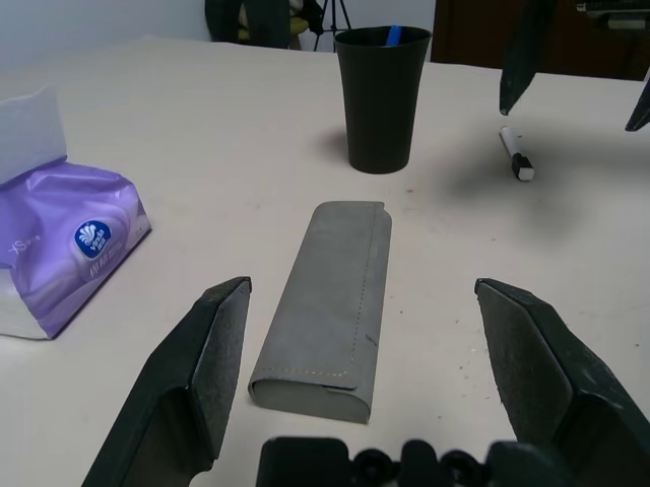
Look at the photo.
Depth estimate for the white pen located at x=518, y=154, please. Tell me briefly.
In this image, the depth of the white pen located at x=518, y=154 is roughly 36.8 centimetres.

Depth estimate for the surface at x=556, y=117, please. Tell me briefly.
In this image, the depth of the surface at x=556, y=117 is roughly 45.6 centimetres.

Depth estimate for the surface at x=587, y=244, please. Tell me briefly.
In this image, the depth of the surface at x=587, y=244 is roughly 27.7 centimetres.

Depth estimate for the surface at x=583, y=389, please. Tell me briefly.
In this image, the depth of the surface at x=583, y=389 is roughly 7.1 centimetres.

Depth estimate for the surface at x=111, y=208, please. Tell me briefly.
In this image, the depth of the surface at x=111, y=208 is roughly 27.4 centimetres.

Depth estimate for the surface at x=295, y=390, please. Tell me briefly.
In this image, the depth of the surface at x=295, y=390 is roughly 18.1 centimetres.

